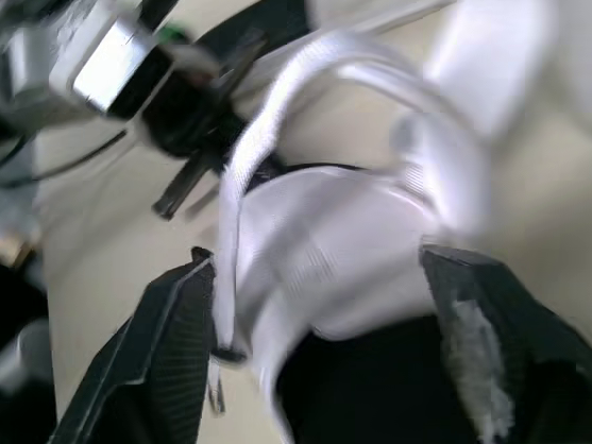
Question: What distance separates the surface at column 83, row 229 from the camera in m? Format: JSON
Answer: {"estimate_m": 0.311}

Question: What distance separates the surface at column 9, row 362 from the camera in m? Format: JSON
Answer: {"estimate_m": 0.341}

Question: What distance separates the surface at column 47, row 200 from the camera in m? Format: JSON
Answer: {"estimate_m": 0.351}

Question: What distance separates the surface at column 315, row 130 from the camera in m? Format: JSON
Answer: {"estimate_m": 0.285}

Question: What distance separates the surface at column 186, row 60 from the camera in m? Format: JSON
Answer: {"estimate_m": 0.217}

